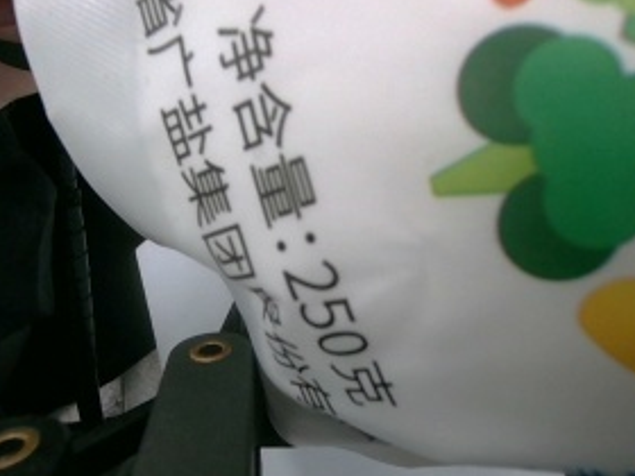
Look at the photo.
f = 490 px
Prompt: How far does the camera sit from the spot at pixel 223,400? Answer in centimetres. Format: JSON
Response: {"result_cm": 7.1}

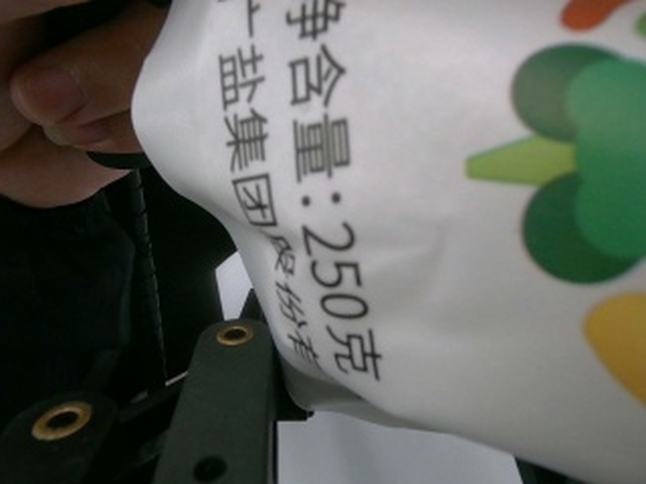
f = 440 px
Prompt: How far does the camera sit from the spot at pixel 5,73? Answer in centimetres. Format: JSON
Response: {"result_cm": 10.6}

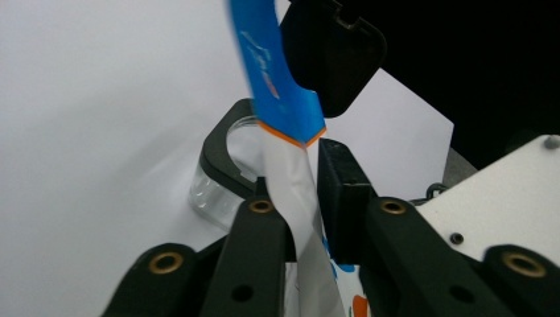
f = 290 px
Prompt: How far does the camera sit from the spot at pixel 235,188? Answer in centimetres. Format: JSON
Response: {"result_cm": 18.3}

